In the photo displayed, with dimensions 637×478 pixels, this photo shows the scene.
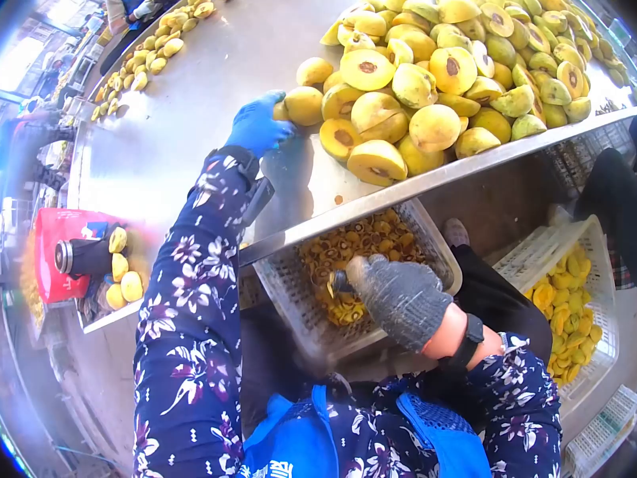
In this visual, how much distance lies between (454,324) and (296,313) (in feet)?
1.211

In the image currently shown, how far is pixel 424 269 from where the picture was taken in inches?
10.04

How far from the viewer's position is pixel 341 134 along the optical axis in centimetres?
30.1

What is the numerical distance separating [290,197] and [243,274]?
1.195 feet

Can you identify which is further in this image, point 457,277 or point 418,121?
point 457,277

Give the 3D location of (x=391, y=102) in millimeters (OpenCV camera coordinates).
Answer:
(88, -165, 254)

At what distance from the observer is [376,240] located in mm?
645

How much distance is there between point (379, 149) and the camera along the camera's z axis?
9.97 inches

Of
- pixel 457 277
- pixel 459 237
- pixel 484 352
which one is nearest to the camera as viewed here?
pixel 484 352

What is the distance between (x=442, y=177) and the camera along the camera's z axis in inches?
9.75

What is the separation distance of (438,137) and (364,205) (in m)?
0.118

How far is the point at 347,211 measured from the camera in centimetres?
28.5

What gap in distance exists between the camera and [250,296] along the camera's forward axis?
63.4cm

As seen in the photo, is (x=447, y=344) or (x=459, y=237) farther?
(x=459, y=237)

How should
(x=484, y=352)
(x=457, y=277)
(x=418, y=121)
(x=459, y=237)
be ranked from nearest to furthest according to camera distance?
1. (x=484, y=352)
2. (x=418, y=121)
3. (x=457, y=277)
4. (x=459, y=237)

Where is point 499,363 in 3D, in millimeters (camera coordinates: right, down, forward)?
(182, 124, 171)

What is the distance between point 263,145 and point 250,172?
0.042 metres

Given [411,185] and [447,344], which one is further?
[411,185]

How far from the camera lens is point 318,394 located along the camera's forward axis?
24.9 cm

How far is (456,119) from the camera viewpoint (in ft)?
0.740

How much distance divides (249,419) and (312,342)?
23.1cm

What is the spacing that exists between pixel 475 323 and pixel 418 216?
0.271m

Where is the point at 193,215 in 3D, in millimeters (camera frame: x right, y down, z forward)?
(-123, -24, 219)
